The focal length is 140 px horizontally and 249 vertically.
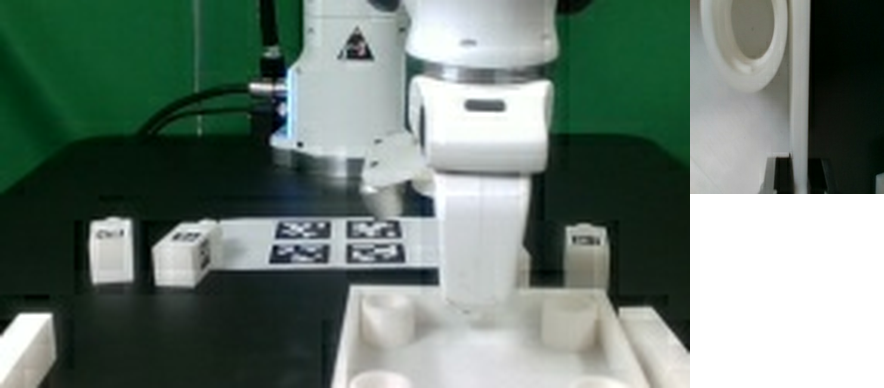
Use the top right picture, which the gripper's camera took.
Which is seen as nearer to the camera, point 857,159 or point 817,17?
point 817,17

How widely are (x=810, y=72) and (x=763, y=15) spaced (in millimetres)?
39

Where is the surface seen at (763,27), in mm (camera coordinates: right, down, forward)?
(-17, -26, 94)

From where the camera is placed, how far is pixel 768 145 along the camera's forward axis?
11.0cm

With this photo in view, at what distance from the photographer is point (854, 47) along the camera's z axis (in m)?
0.091

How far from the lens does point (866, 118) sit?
10.1 centimetres

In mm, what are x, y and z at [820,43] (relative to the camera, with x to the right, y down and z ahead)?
(21, -19, 89)

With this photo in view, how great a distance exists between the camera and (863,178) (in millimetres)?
111

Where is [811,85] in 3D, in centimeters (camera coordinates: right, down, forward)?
(1.6, -0.4, 9.3)

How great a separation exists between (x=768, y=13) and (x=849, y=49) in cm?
5.6

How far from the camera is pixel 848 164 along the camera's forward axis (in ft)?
0.351

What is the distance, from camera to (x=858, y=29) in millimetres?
90

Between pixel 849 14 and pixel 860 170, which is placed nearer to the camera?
pixel 849 14

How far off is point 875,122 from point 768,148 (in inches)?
3.26

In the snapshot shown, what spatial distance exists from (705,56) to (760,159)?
5.9cm

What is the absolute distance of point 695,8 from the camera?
89 mm

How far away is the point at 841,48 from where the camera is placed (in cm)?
9.1

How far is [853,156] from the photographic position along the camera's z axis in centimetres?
10.6

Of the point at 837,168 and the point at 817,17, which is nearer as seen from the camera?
the point at 817,17

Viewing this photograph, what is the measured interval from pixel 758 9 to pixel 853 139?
8.6cm
